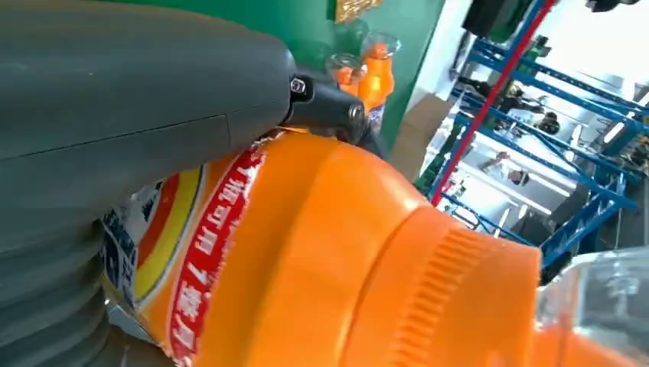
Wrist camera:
- what depth is point (298, 47) at
- approx. 40.4 centimeters
